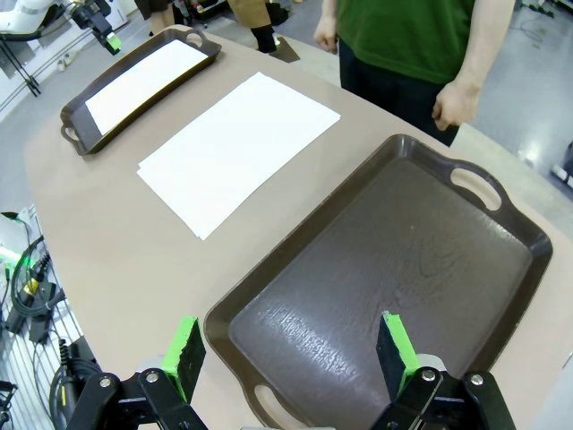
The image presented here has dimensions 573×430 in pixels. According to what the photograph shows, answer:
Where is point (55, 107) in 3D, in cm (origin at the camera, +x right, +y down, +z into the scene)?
(-243.9, -122.7, 259.7)

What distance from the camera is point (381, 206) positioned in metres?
0.418

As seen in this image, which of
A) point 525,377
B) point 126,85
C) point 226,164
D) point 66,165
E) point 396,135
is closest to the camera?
point 525,377

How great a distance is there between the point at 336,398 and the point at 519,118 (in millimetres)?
1959

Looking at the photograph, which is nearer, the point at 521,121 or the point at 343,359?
the point at 343,359

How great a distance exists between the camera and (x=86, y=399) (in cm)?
7.9

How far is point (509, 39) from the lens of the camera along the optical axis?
73.92 inches

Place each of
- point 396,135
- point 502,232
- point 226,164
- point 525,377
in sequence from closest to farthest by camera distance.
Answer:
point 525,377 < point 502,232 < point 396,135 < point 226,164

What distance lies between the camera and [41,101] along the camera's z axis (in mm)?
2791

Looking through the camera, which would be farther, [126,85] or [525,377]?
[126,85]

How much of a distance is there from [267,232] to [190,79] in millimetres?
432

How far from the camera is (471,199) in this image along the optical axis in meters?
0.400

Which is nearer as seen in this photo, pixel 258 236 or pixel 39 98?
pixel 258 236

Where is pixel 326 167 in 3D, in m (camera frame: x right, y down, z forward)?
(0.056, -0.084, 0.469)

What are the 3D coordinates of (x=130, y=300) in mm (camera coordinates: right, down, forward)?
(-228, 109, 420)

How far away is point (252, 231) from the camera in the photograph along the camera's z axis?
0.439 metres

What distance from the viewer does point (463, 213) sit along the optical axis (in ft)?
1.294

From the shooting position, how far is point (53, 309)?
57.9 cm

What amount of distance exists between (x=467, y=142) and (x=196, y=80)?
4.639ft

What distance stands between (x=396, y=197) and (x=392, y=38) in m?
0.364

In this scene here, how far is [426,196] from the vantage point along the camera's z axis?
41.5 cm

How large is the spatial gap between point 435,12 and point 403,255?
0.446 metres

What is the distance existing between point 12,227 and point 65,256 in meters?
0.365
